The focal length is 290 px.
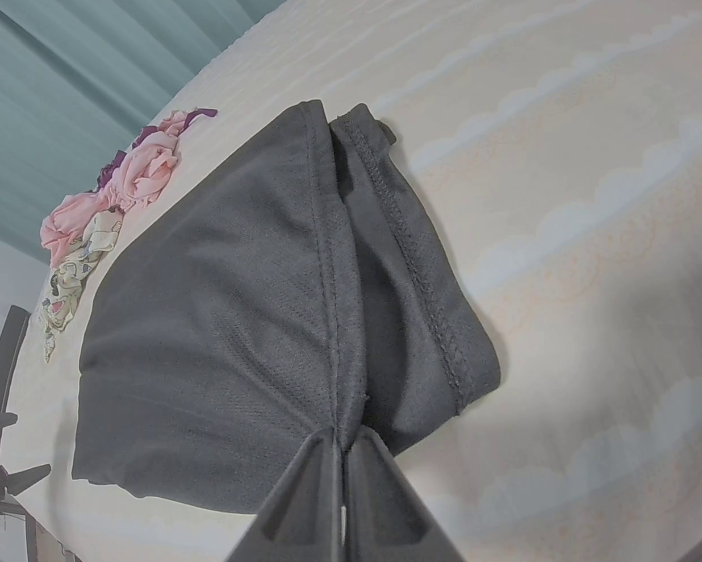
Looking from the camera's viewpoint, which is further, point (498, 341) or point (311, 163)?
point (311, 163)

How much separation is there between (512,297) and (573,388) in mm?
37

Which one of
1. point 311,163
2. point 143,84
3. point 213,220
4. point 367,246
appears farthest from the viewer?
point 143,84

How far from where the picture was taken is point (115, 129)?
48.34 inches

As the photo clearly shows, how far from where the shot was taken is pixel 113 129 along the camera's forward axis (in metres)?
1.226

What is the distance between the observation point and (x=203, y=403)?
13.2 centimetres

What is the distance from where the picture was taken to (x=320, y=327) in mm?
120

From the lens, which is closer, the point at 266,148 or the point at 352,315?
the point at 352,315

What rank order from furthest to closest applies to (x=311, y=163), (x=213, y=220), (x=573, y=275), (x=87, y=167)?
1. (x=87, y=167)
2. (x=213, y=220)
3. (x=311, y=163)
4. (x=573, y=275)

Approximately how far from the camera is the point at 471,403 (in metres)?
0.089

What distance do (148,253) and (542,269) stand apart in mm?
256

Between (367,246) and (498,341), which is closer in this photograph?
(498,341)

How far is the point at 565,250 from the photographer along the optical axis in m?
0.095

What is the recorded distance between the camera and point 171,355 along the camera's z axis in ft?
0.501

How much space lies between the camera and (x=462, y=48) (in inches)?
7.02

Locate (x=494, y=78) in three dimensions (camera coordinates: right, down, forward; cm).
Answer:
(9.0, -12.4, 15.0)

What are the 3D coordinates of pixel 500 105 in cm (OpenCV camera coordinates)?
(8.4, -9.6, 13.9)

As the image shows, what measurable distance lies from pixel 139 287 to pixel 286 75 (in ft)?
1.009

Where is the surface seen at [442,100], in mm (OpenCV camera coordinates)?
(59, -113, 163)

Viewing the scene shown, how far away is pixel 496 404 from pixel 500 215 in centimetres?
7.4

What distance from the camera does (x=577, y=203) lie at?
9.9 cm

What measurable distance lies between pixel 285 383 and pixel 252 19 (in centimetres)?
165.1

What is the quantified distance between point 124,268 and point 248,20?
1513 mm
